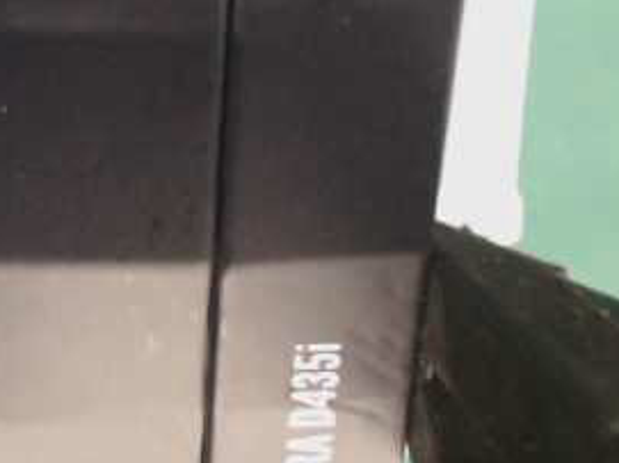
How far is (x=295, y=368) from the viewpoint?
14.8cm

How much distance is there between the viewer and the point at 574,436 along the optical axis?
0.100 meters

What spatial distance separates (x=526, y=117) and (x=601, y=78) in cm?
2.5

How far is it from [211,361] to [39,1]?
41mm

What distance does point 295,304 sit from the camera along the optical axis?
14.4 centimetres

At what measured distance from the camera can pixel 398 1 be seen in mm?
130

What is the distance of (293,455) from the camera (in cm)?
15.3

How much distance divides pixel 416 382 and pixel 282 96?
0.030 metres

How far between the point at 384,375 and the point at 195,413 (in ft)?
0.063

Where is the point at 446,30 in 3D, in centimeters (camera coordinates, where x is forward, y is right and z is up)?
(13.2, 1.2, 1.8)

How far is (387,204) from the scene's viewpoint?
140 millimetres

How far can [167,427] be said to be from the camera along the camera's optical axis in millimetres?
149

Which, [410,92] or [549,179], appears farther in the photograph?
[549,179]

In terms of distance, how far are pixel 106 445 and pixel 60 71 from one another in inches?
1.62

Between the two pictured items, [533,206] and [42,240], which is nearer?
[42,240]

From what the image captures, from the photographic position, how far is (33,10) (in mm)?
125

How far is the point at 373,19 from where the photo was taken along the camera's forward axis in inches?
5.15

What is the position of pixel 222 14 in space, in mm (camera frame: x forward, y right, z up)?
(128, -7, 19)

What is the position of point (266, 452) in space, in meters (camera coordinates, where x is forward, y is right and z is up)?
(0.152, -0.004, -0.023)

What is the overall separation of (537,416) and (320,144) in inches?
1.53
